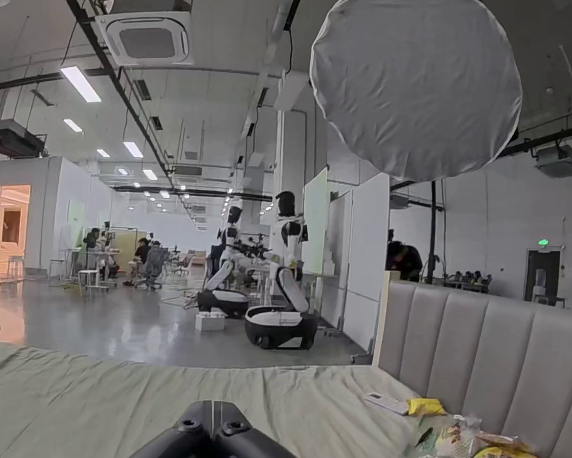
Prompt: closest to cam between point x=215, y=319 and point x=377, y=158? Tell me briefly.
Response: point x=377, y=158

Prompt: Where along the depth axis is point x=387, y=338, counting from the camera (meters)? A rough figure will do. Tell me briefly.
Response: It's 1.1 m away.

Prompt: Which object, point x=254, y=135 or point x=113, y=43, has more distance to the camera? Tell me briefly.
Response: Point x=254, y=135.

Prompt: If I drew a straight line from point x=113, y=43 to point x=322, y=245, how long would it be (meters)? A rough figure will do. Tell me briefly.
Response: Around 3.6 m, point to point.

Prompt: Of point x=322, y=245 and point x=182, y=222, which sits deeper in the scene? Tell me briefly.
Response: Point x=182, y=222.

